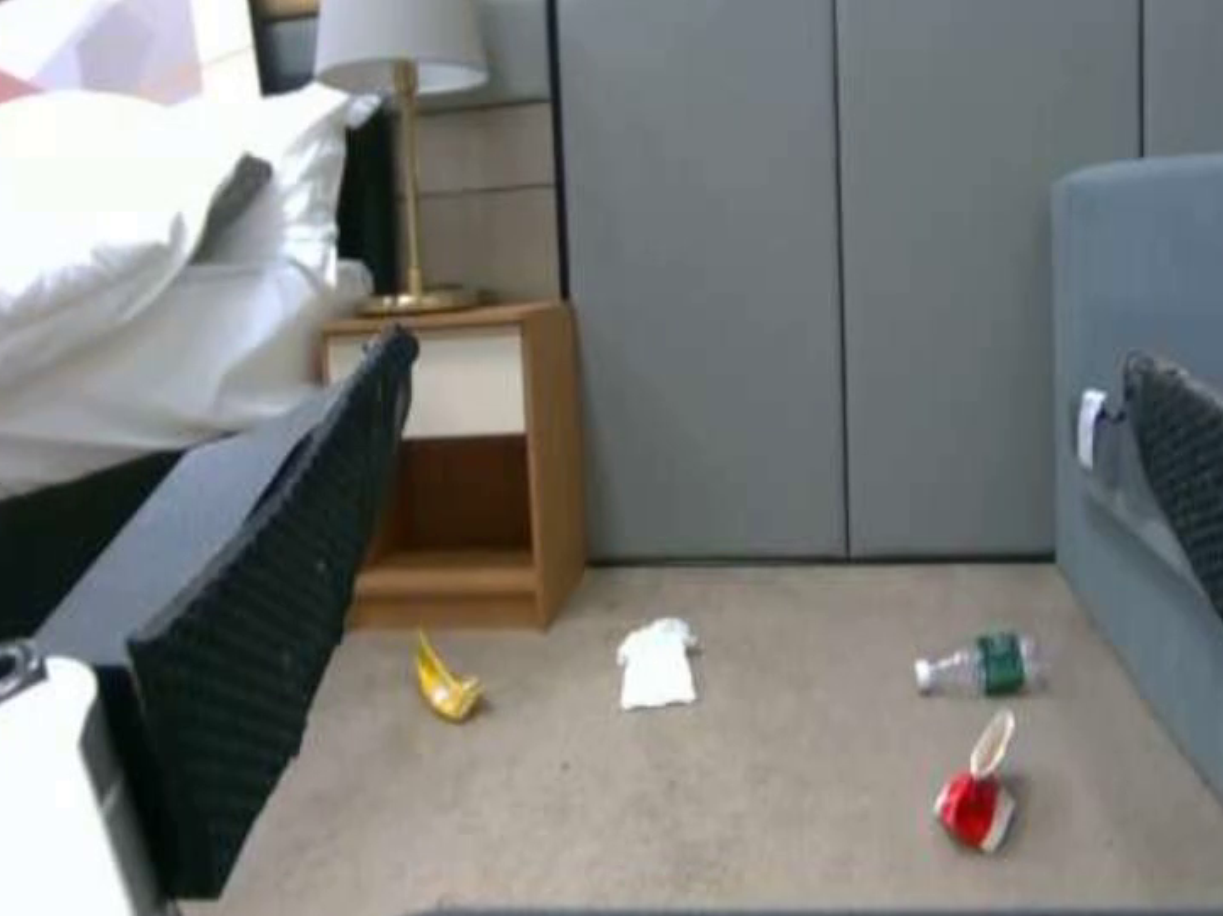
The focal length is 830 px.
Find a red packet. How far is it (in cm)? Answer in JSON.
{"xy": [979, 791], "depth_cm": 87.9}
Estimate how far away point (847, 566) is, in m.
1.687
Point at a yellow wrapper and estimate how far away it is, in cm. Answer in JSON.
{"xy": [448, 679], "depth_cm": 122.9}
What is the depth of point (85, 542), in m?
1.055
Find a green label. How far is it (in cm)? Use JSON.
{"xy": [1003, 664], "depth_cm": 117.1}
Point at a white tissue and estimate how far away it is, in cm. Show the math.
Pixel: (656, 664)
Edge pixels: (621, 665), (690, 660)
Size in pixels = √((690 - 621)² + (665 - 660)²) = 69 px
Real size ≈ 10.8 cm
Distance = focal length · real size / size in pixels = 830 · 10.8 / 69 = 129.9 cm
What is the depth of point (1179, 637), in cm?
98.3
